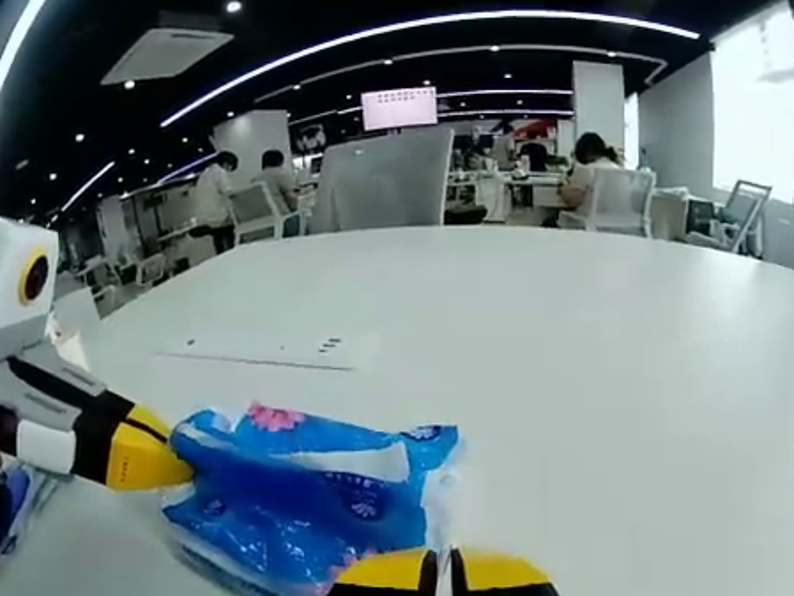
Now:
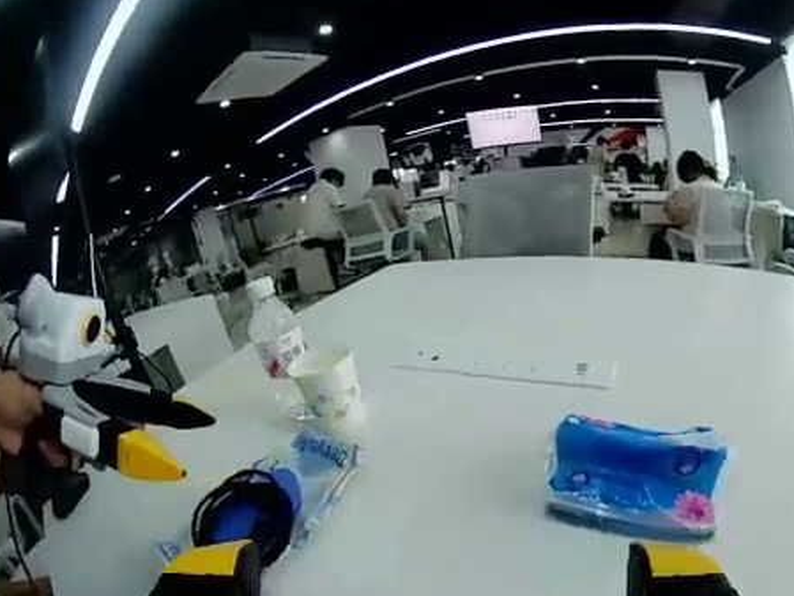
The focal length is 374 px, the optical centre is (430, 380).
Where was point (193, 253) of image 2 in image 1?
[97, 245]
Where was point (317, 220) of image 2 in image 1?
[206, 206]
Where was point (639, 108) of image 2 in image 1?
[552, 100]
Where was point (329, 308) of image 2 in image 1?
[156, 294]
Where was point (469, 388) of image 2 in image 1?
[206, 375]
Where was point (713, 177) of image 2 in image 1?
[614, 160]
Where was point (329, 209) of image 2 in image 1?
[218, 194]
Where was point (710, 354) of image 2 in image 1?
[541, 323]
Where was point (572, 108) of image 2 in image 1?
[482, 98]
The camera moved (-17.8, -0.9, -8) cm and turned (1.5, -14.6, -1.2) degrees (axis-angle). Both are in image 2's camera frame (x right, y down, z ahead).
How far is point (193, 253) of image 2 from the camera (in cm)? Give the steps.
In image 1: (97, 245)
Lens distortion: too large to triangulate
Depth: about 463.2 cm
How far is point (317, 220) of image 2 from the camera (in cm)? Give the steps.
In image 1: (206, 206)
Lens distortion: too large to triangulate
Depth: about 337.3 cm
